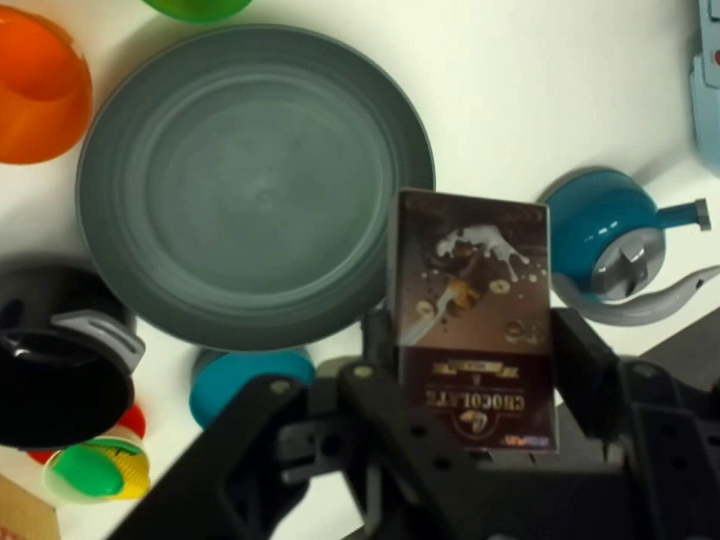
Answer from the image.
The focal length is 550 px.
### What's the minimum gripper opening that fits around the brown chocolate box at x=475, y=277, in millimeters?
44 millimeters

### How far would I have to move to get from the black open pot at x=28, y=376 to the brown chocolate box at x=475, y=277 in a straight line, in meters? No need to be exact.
0.40 meters

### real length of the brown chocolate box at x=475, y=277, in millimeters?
70 millimeters

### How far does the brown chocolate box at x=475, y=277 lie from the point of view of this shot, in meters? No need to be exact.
0.15 meters

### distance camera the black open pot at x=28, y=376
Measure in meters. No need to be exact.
0.42 meters

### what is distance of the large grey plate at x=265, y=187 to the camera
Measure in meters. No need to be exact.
0.42 meters

